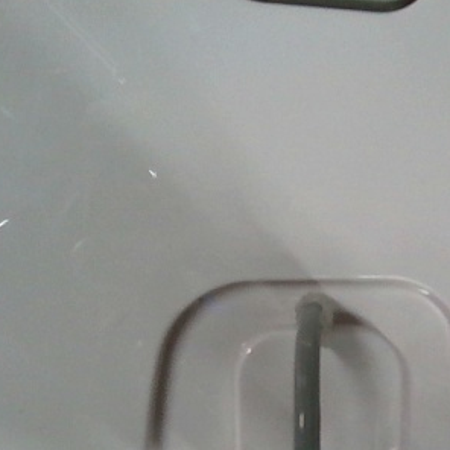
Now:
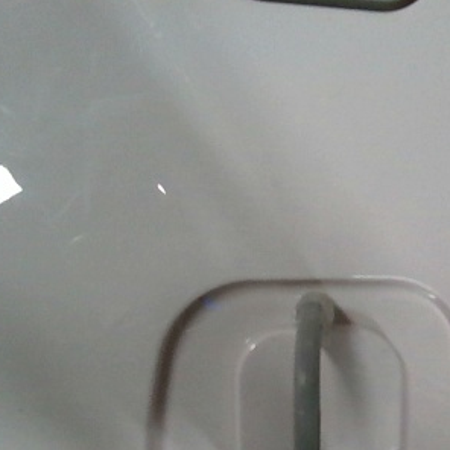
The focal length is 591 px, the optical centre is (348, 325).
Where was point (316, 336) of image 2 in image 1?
moved
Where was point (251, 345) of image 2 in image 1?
moved
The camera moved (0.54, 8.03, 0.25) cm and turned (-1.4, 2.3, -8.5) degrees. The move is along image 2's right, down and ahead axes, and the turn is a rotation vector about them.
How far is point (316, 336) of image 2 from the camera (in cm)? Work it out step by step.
In image 1: it moved, so can't triangulate
Depth ≈ 16.3 cm
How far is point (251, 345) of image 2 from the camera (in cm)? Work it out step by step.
In image 1: it moved, so can't triangulate
Depth ≈ 17.5 cm
